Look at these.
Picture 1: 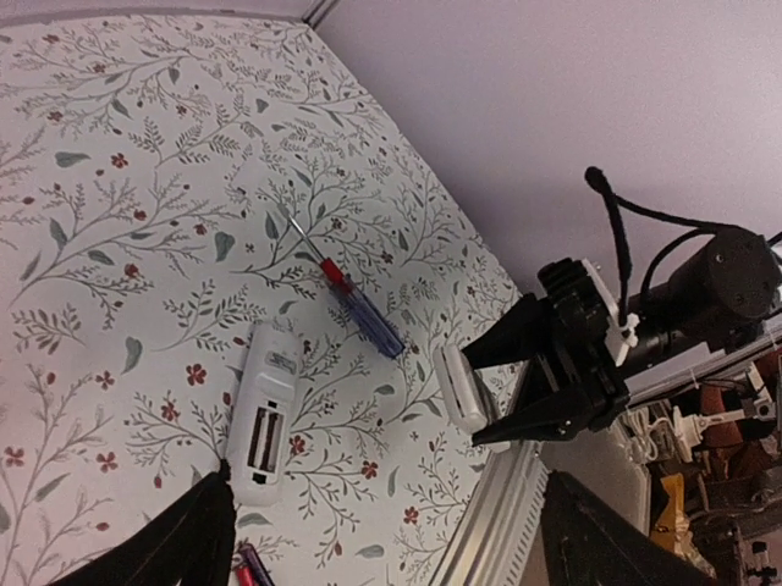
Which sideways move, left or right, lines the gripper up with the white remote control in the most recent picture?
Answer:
left
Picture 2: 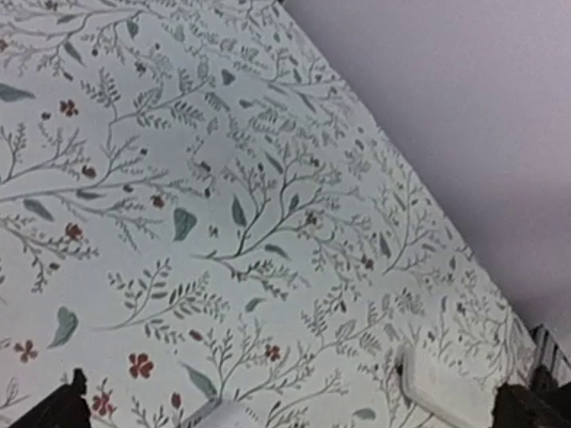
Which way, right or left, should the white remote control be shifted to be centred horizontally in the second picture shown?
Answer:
left
